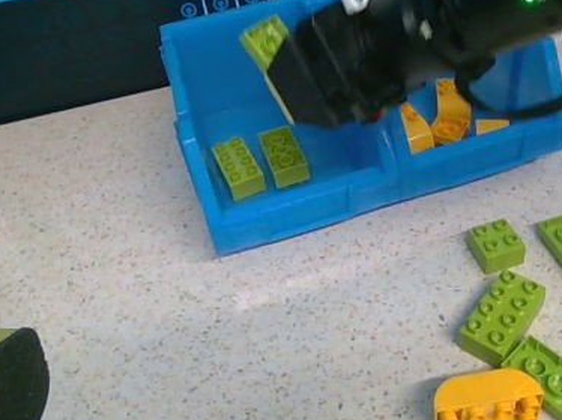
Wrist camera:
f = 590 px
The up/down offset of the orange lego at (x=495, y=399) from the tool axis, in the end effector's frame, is 8 inches down.
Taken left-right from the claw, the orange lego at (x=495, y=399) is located 4 inches to the right.
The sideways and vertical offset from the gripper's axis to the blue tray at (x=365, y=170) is 1 inch to the right and 6 inches down.
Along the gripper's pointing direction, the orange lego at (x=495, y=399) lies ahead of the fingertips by 6 inches.
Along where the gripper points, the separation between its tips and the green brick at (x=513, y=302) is 9 inches.
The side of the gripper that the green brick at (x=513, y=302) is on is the right.
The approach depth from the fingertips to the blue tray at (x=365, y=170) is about 13 inches.
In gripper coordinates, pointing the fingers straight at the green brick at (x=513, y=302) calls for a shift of 5 inches to the right and 8 inches down.
